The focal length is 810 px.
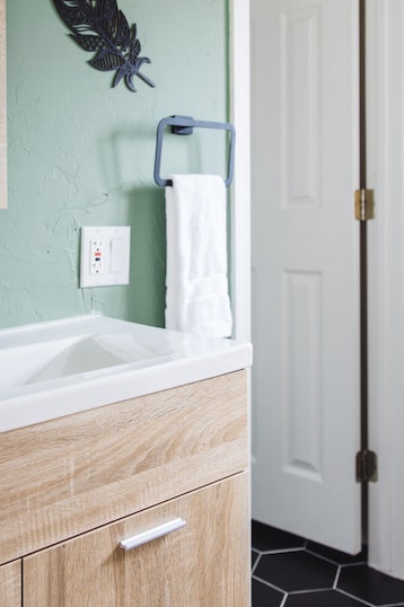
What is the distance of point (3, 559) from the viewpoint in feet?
3.69

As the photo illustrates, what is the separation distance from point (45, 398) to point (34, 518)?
0.56 ft

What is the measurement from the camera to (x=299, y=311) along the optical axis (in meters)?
2.64

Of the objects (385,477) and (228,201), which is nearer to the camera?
(228,201)

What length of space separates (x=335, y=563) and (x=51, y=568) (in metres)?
1.52

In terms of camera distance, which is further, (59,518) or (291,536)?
(291,536)

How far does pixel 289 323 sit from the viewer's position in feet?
8.76

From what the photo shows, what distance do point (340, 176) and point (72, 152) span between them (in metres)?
1.09

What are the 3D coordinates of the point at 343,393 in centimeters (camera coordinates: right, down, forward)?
(43, 27, 254)

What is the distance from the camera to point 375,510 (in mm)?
2519

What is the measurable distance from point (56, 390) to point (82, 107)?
72cm

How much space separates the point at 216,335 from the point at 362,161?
957 mm

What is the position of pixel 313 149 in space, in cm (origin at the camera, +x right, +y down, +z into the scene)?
(35, -49, 254)

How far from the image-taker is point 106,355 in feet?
4.87

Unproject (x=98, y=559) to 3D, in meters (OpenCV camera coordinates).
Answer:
(-0.16, 0.39, 1.25)

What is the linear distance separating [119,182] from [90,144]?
11 centimetres

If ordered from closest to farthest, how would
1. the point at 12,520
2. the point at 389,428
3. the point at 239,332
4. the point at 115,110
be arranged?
the point at 12,520 < the point at 115,110 < the point at 239,332 < the point at 389,428

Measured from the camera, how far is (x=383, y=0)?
92.6 inches

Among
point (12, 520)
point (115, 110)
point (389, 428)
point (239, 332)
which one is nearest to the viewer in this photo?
point (12, 520)

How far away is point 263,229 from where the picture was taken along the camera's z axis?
269 cm

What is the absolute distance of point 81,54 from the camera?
162 centimetres

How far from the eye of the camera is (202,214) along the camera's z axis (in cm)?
176
